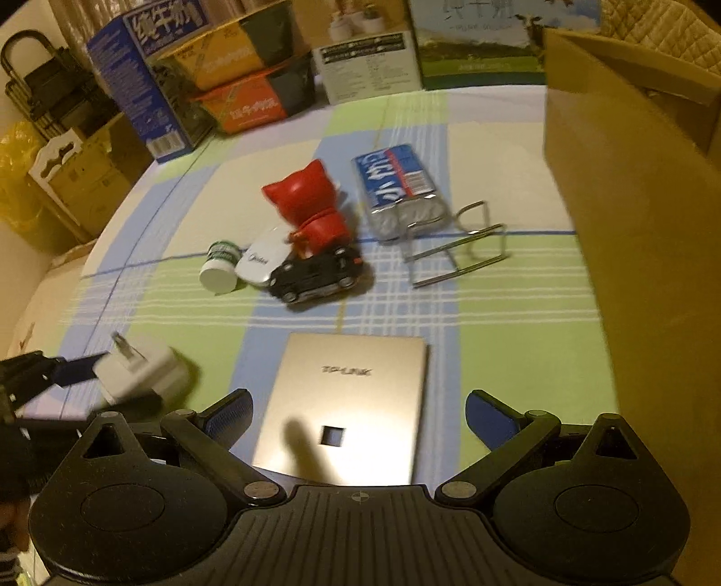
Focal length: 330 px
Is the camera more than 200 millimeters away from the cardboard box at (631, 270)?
no
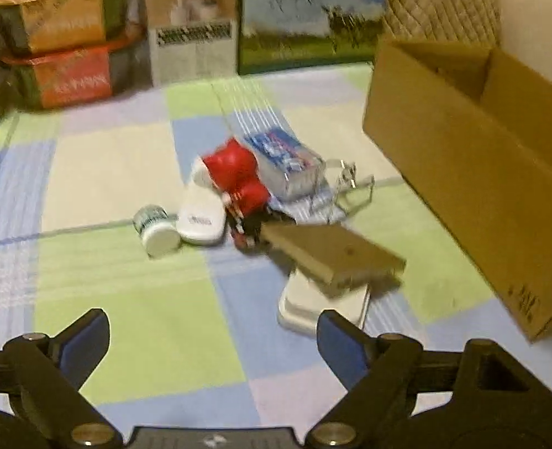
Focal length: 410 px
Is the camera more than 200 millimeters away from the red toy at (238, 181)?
yes
